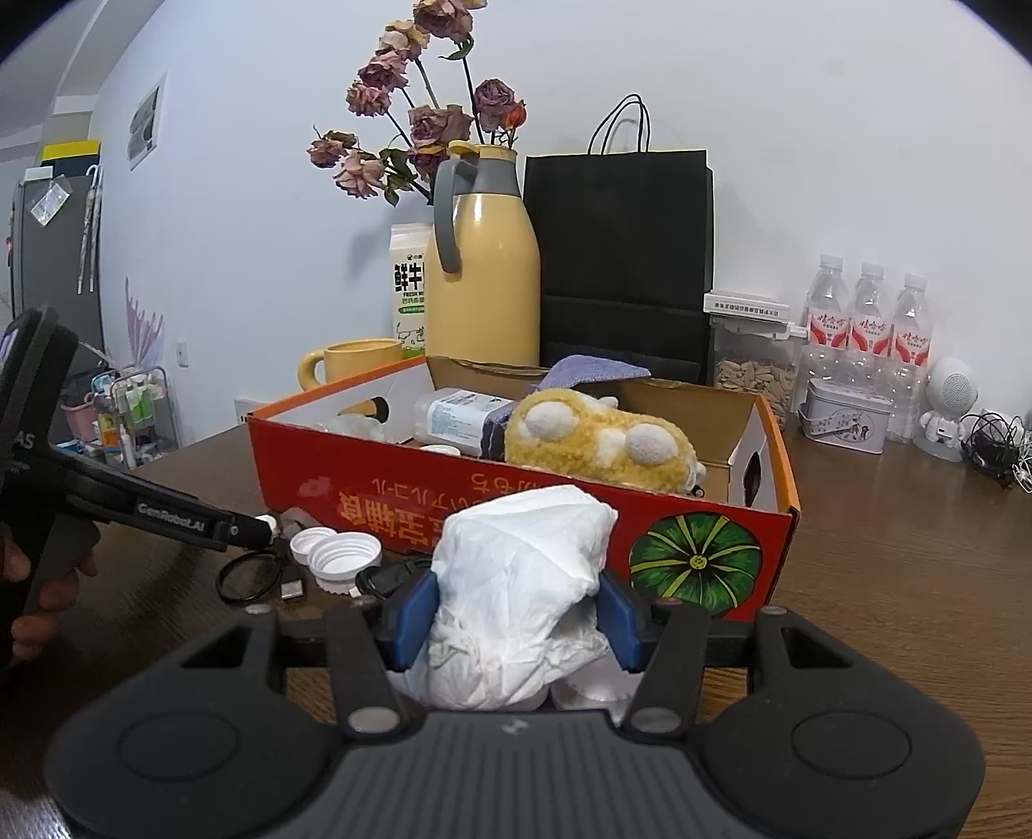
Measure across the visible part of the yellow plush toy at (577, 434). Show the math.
Actual span ≈ 9.6 cm
Edge pixels: (508, 422), (695, 455)
Span in the image = √((695 - 508)² + (455 - 422)²) = 190 px
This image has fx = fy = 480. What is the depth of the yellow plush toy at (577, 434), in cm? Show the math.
Distance = focal length × actual span / span in the image = 480 × 9.6 / 190 = 24.3 cm
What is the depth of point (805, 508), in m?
0.329
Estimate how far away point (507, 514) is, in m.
0.139
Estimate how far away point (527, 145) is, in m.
0.637
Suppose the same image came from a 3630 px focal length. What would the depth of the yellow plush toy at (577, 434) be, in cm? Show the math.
Distance = focal length × actual span / span in the image = 3630 × 9.6 / 190 = 183.4 cm
